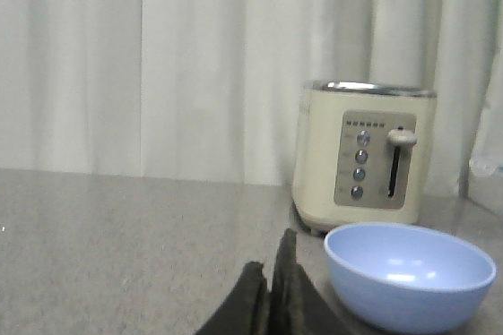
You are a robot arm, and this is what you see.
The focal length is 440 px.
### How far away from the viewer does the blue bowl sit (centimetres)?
41.0 centimeters

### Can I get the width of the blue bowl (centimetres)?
11.5 centimeters

